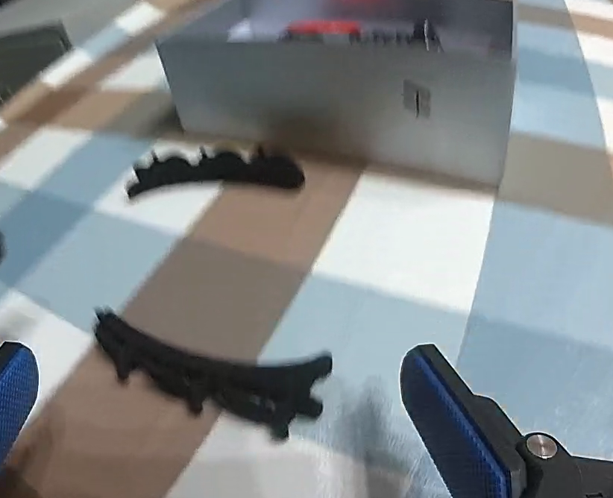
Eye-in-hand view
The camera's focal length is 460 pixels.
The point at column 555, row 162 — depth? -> 0.209 m
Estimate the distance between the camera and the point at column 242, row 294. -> 0.177 m
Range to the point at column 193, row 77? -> 0.227 m
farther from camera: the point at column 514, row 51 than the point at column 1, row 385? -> yes
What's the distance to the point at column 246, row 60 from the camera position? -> 0.206 m
